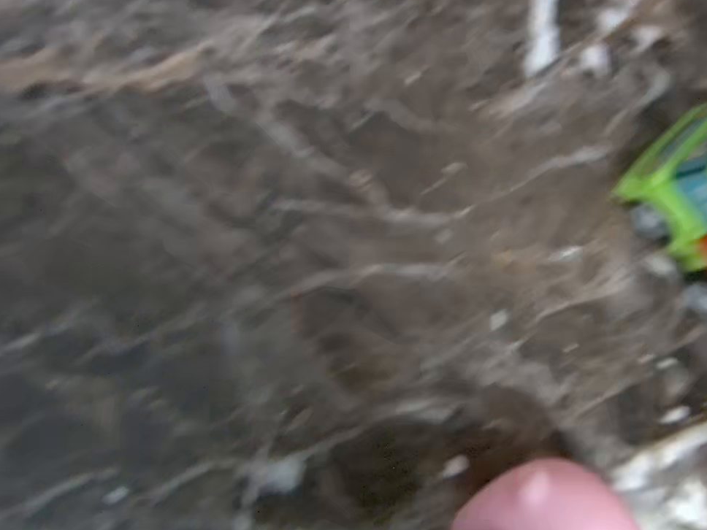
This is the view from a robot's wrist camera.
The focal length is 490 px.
<question>Need depth of the surface at 213,249 from the camera. Report lengths in cm. Round it.</question>
<answer>approx. 10cm</answer>
<question>what is distance of the surface at 47,194 to the camera
Report lengths in cm. Round it.</question>
<answer>approx. 11cm</answer>
<question>How far away does the surface at 507,406 sit from the point where this was shot? Report lengths in cm. Round it.</question>
<answer>approx. 10cm</answer>
<question>What distance separates the surface at 331,177 from the camera? Report lengths in cm. Round it.</question>
<answer>approx. 11cm</answer>
<question>For this image, determine the depth of the surface at 112,41. Report lengths in cm. Round it.</question>
<answer>approx. 11cm</answer>
